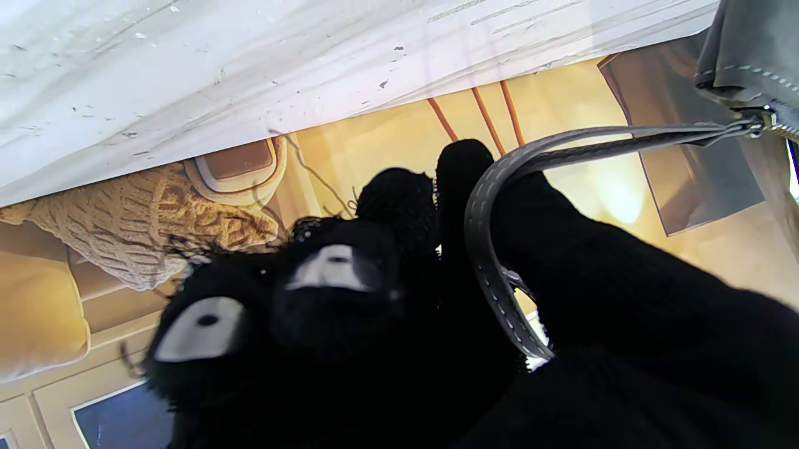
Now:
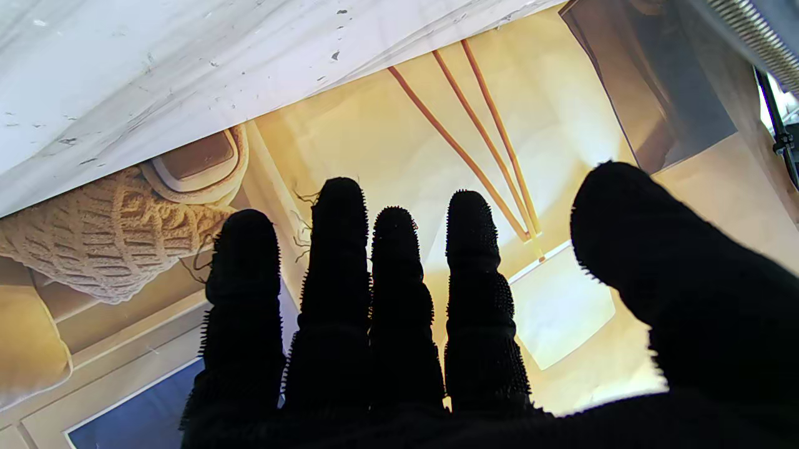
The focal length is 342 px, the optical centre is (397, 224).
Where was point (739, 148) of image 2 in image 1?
[765, 217]
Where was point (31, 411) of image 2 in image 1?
[44, 383]
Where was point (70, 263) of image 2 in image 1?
[105, 245]
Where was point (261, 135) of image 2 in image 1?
[300, 147]
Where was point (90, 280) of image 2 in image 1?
[120, 265]
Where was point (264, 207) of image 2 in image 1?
[293, 215]
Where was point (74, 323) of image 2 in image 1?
[99, 304]
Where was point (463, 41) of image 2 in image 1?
[502, 82]
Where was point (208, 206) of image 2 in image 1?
[241, 208]
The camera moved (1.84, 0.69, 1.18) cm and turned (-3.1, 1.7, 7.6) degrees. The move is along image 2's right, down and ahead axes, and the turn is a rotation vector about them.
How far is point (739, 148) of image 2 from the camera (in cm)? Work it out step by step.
Same point in image 1: (765, 217)
Lens distortion: small
Corrected for the turn = (765, 217) rotated by (3.1, -1.7, -7.6) degrees = (741, 152)
Parallax in y = 152 - 148 = 4 px, too small to triangulate
Depth by eye ≈ 78.9 cm
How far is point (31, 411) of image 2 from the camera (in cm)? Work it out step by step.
Same point in image 1: (44, 383)
Lens distortion: too large to triangulate
Depth by eye ≈ 37.6 cm
